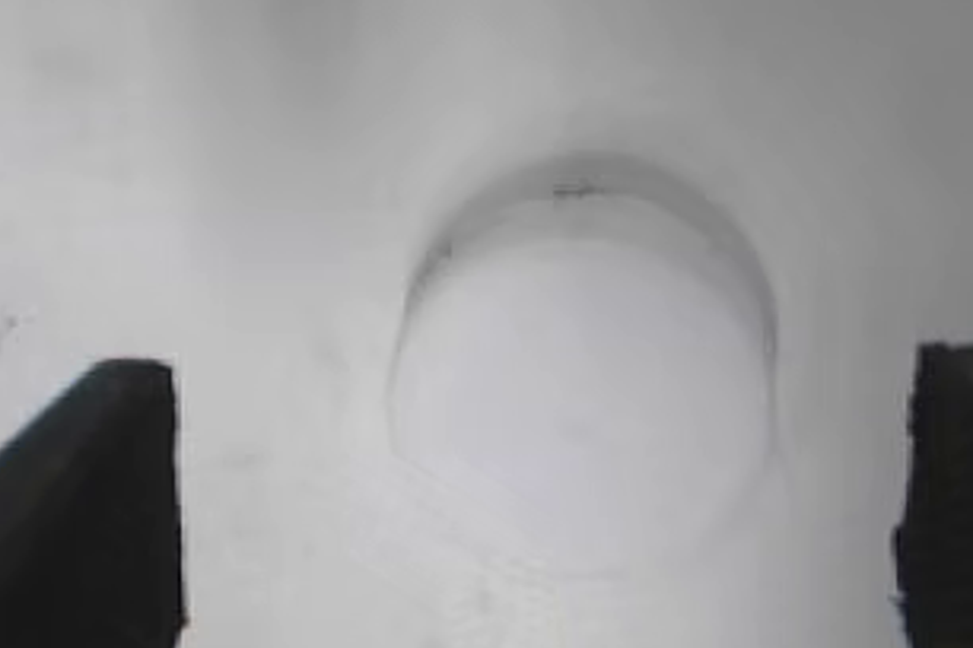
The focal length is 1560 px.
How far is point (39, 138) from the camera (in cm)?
15.7
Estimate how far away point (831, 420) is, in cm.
15.9
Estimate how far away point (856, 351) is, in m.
0.156
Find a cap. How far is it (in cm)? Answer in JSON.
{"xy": [583, 360], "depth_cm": 15.6}
